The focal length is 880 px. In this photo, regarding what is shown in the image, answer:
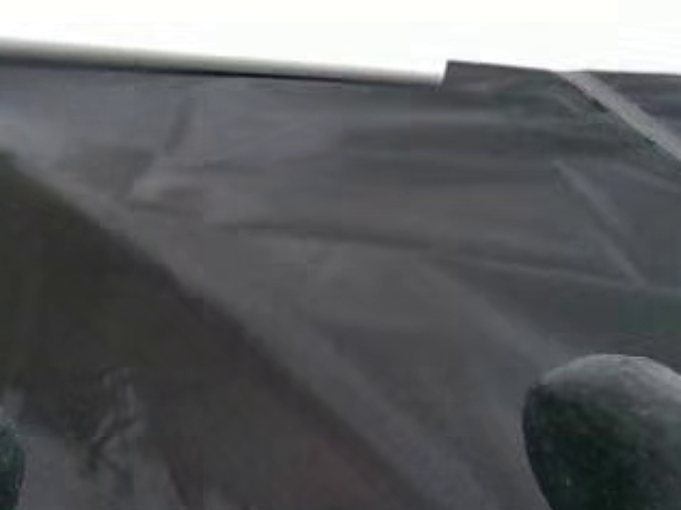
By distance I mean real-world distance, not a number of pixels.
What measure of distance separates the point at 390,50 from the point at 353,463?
34.3cm

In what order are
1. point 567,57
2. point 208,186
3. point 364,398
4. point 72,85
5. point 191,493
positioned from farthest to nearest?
point 567,57, point 72,85, point 208,186, point 364,398, point 191,493

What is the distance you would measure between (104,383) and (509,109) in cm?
33.3

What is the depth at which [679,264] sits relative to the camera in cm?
31.9

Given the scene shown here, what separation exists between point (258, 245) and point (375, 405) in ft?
0.307

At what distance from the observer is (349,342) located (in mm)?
237

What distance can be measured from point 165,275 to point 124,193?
6.9cm

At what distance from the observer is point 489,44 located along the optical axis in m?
0.587

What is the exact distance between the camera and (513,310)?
27.1 cm

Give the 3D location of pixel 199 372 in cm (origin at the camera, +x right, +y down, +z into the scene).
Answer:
(-3.5, 2.9, 21.2)

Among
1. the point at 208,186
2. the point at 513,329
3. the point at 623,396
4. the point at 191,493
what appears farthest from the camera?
the point at 208,186

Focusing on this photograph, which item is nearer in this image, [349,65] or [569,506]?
[569,506]

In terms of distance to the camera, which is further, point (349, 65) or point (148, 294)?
point (349, 65)

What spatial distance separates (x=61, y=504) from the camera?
166 millimetres

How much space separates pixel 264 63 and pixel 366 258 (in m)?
0.224

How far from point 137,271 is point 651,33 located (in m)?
0.444

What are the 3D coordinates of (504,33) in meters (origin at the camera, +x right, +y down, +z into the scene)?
(0.100, -0.138, 0.585)

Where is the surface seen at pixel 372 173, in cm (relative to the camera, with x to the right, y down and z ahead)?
(1.2, -3.3, 37.3)

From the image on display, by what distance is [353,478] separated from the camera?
18.6 centimetres

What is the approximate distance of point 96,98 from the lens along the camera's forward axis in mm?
426

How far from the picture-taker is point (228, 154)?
14.75 inches

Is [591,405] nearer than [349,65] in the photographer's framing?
Yes

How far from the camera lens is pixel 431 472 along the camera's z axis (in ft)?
0.630
